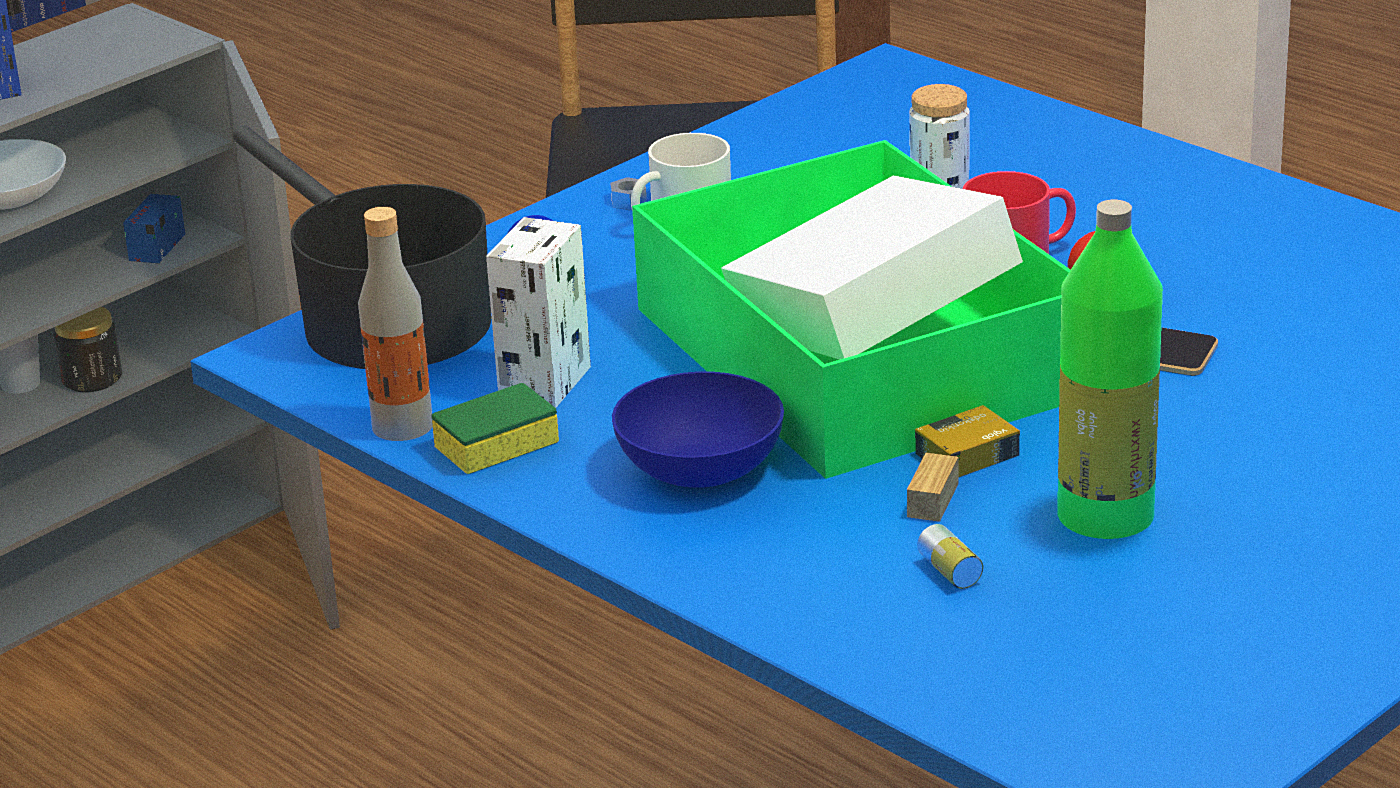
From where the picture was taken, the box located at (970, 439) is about 2.79m away.
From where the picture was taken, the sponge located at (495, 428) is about 2.83m away.
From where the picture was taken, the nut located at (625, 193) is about 3.31m away.
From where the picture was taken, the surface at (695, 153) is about 3.29m away.
